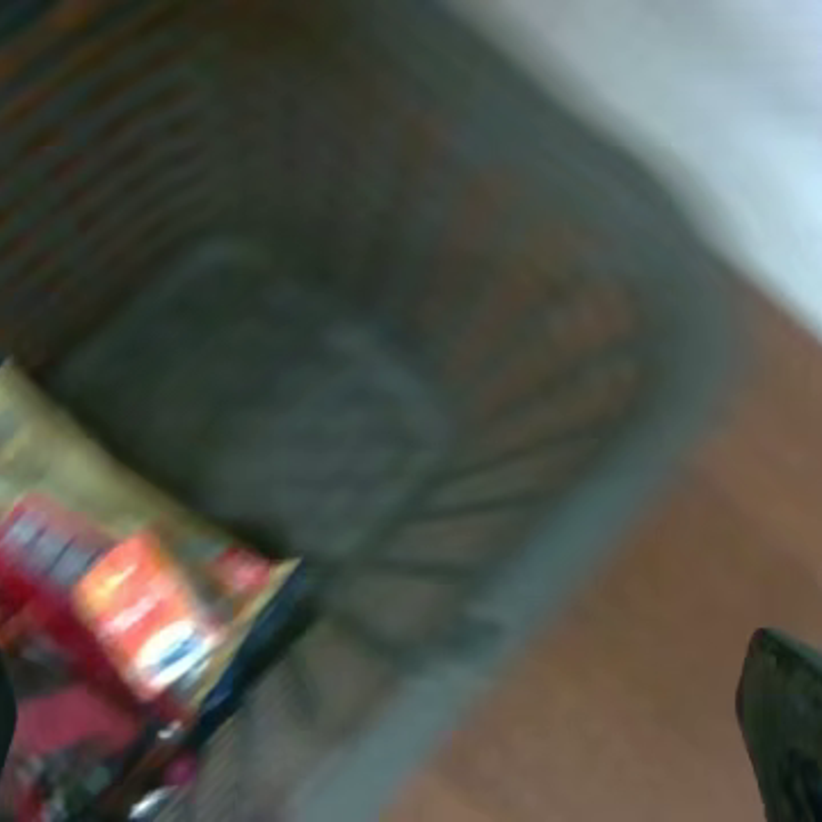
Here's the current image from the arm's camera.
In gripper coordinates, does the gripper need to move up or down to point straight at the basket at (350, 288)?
down
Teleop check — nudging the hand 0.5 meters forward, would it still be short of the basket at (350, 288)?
No.
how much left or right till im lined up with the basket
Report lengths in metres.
0.020 to the left
